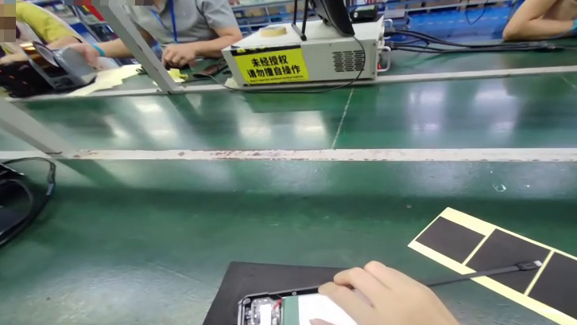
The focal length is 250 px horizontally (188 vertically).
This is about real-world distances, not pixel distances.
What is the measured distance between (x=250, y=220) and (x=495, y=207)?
343 mm

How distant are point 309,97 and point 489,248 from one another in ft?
2.467

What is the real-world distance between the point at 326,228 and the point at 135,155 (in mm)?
513

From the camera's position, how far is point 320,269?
26.3 centimetres

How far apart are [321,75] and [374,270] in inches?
30.23

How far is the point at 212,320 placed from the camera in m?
0.236

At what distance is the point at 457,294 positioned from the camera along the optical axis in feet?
0.637

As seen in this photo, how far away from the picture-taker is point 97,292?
32.1 centimetres

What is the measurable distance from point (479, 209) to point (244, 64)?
32.07 inches

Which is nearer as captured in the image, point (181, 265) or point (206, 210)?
point (181, 265)

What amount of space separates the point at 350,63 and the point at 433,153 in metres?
0.486

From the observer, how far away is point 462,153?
1.287ft

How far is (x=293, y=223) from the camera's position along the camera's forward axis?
33.6 cm

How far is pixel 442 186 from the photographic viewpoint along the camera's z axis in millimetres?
335

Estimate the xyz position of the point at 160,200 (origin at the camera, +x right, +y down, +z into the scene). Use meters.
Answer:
(-0.217, 0.090, 0.464)

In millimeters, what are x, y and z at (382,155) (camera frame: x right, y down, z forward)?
(166, -18, 433)

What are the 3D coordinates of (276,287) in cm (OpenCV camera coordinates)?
(-1.6, 18.6, 25.4)

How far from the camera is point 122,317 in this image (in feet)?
0.903

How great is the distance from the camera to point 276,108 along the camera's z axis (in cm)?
93.3
